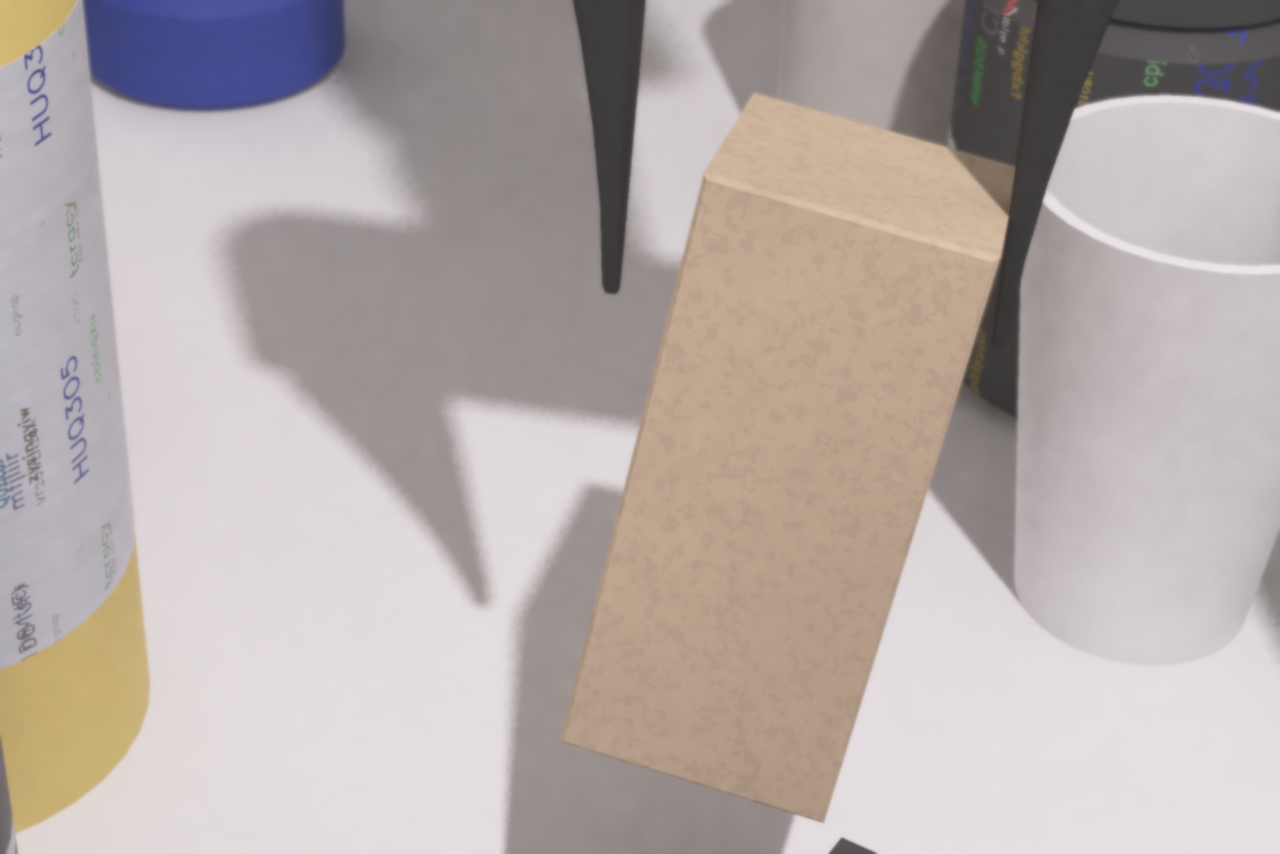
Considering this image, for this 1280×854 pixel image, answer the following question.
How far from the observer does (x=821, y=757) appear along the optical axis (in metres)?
0.403

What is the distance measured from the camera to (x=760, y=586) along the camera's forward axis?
393 millimetres

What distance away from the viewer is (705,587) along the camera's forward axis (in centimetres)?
39.5

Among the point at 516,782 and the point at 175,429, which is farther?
the point at 175,429

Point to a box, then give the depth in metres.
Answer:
(786, 451), 0.384 metres

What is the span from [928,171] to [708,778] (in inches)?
4.24

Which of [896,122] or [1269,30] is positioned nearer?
[1269,30]

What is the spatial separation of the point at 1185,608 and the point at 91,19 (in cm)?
37.2

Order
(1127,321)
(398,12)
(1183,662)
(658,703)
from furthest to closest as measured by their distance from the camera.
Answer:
1. (398,12)
2. (1183,662)
3. (1127,321)
4. (658,703)

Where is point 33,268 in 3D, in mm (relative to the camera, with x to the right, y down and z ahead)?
(-102, -27, 407)

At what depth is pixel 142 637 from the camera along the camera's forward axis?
485mm

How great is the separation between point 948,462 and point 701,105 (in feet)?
0.622

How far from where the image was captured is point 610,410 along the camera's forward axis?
1.929 ft

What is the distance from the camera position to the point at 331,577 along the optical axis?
20.88 inches

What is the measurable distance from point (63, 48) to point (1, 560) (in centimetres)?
9.2

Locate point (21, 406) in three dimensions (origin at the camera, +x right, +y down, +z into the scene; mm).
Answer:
(-106, -4, 417)

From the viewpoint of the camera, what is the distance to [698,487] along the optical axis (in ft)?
1.276

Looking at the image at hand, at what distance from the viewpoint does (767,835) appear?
469 millimetres
